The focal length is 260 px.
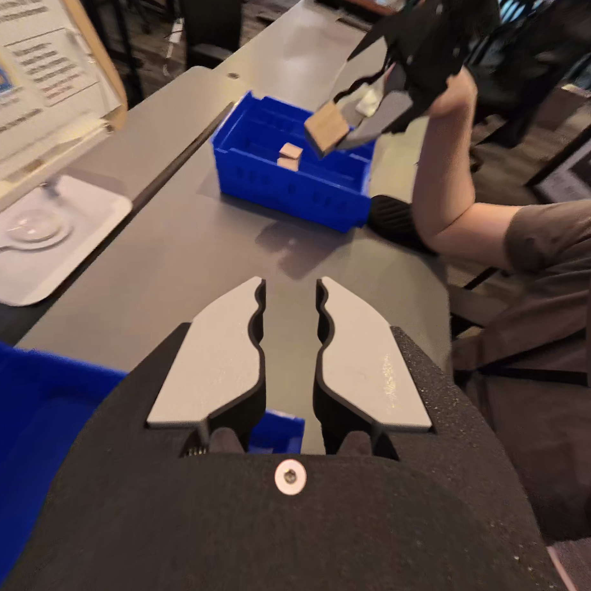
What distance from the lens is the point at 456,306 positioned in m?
0.633

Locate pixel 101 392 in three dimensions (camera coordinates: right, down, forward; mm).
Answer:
(-213, 106, 280)

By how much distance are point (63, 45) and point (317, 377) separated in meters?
0.436

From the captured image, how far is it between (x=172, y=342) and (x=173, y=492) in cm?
4.7

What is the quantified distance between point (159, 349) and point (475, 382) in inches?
19.47

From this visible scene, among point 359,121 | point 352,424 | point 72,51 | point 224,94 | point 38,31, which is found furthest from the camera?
point 359,121

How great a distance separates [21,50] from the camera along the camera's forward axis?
0.801ft

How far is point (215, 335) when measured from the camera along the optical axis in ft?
0.287

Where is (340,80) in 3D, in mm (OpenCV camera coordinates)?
(51, -244, 294)

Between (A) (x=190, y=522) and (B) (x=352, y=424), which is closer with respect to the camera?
(A) (x=190, y=522)

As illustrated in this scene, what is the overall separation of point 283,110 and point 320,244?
29.8 centimetres

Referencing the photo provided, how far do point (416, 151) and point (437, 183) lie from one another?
445 millimetres

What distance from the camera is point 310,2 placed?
1409 millimetres

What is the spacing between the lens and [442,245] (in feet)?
1.640

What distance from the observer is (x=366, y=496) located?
4.7 centimetres

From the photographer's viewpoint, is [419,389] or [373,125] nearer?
[419,389]

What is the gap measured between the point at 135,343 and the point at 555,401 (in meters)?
0.531

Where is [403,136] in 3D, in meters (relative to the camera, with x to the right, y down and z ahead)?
(0.338, -0.498, 0.814)

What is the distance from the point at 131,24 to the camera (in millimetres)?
2239

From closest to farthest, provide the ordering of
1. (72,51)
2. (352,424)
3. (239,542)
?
(239,542)
(352,424)
(72,51)

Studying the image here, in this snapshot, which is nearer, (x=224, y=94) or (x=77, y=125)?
(x=77, y=125)

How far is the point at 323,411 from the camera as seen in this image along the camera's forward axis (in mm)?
74

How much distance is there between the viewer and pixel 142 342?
0.334 m
